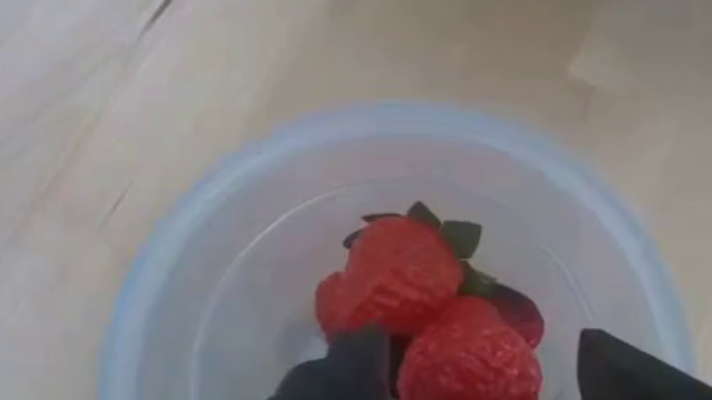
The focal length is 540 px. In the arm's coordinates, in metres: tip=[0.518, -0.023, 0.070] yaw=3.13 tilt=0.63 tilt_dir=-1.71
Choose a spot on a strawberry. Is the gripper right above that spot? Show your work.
Strawberry: at (469, 360)
Going straight down, the gripper lands at: (478, 367)
Error right in the picture ≈ -0.002 m
Error up in the picture ≈ 0.001 m
Picture right, in the arm's axes = (cos(yaw), sin(yaw)) = (cos(3.13), sin(3.13)) = (-1.000, 0.012)
Picture up, in the arm's axes = (-sin(yaw), cos(yaw)) = (-0.012, -1.000)
Move = error right · picture right + error up · picture up = -0.002 · (-1.000, 0.012) + 0.001 · (-0.012, -1.000) = (0.002, -0.001) m
Goal = tip + move = (0.518, -0.023) + (0.002, -0.001) = (0.520, -0.024) m
Length of the move = √(0.002² + (-0.001)²) = 0.002 m
Lined up (within 0.02 m)? 0.002 < 0.02, so yes
